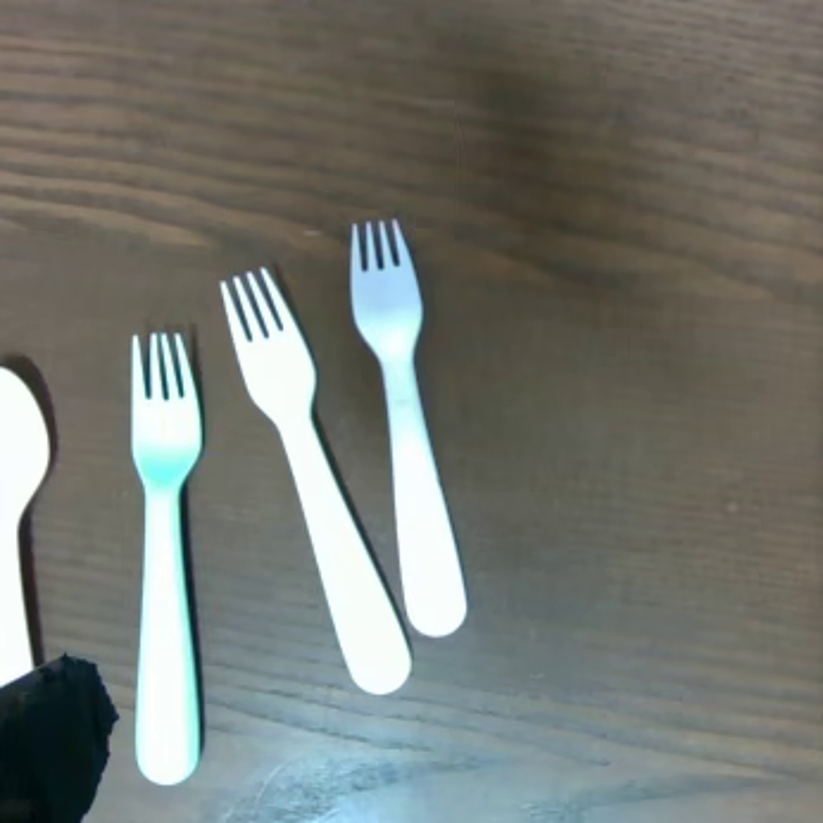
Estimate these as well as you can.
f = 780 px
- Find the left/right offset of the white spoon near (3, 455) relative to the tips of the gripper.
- left 16.8 centimeters
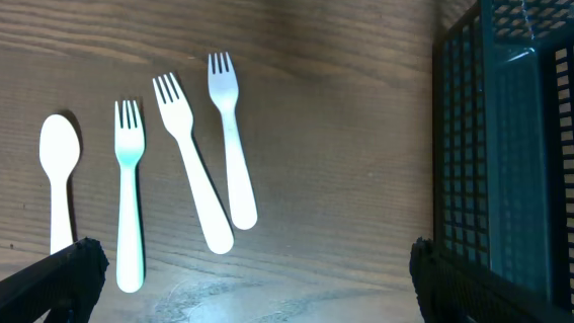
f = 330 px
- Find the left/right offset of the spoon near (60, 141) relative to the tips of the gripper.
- left 16.9 centimeters
